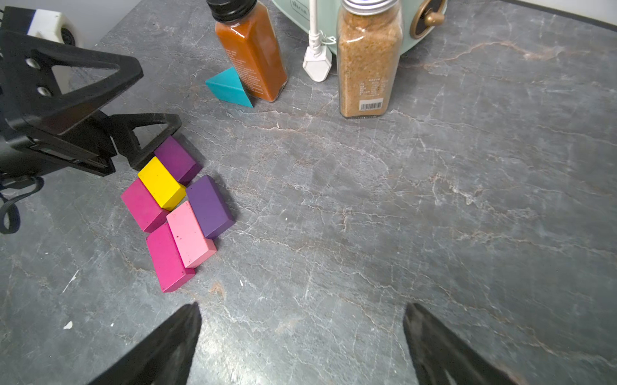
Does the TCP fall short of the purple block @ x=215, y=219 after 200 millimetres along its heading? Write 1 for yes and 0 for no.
0

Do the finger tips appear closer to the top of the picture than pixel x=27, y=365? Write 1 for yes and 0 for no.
1

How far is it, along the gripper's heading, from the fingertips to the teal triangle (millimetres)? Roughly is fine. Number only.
217

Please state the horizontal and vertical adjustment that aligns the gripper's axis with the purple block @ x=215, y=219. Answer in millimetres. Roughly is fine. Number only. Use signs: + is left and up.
89, -34

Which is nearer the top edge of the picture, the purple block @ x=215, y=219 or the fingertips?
the purple block @ x=215, y=219

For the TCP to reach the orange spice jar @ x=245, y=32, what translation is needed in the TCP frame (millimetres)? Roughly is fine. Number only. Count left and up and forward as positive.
52, 120, 168

